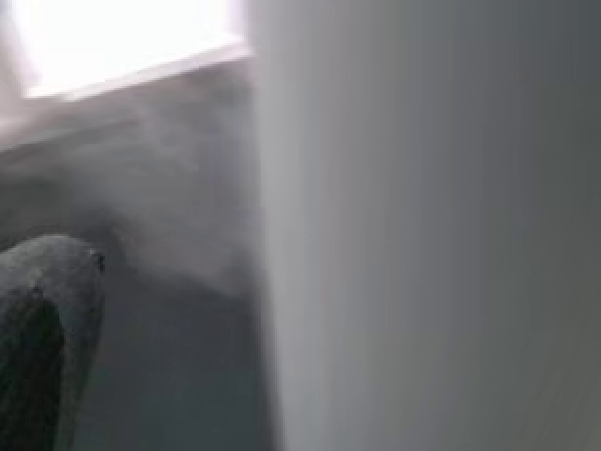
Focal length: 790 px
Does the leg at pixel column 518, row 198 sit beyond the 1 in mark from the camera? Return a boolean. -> True
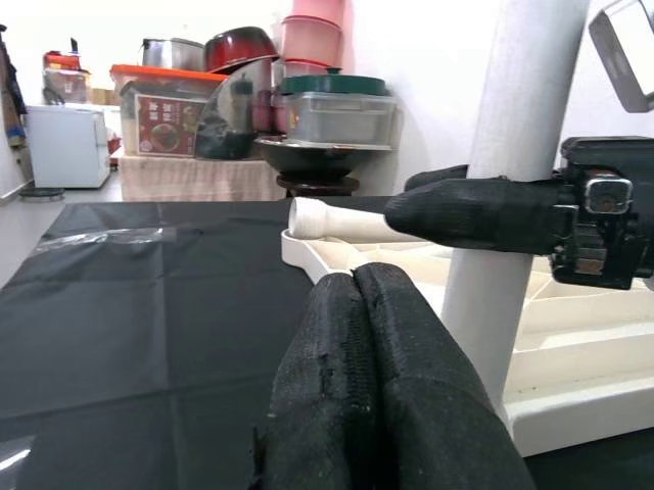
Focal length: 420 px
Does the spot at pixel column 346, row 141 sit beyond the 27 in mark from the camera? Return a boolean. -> True
